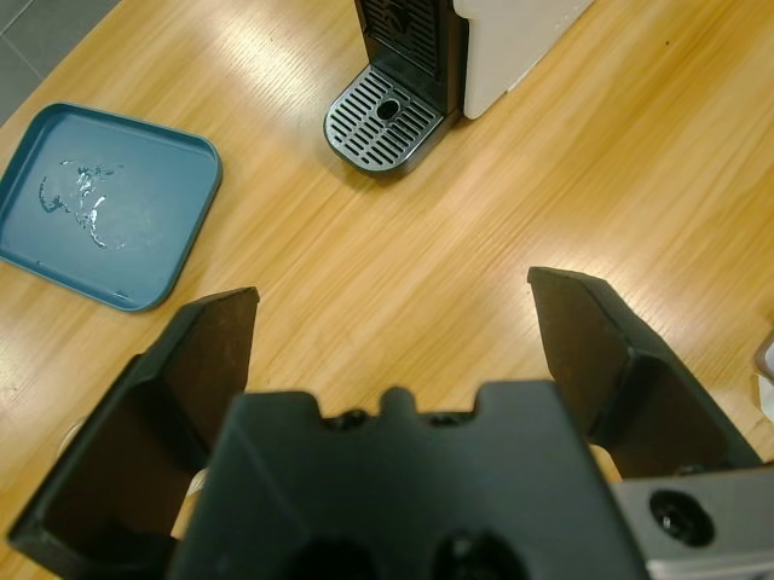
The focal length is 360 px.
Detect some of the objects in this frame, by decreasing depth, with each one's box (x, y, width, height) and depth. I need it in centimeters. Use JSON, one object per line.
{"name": "blue plastic tray", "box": [0, 104, 221, 207], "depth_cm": 33.5}
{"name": "black coffee machine", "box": [324, 0, 267, 175], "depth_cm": 24.6}

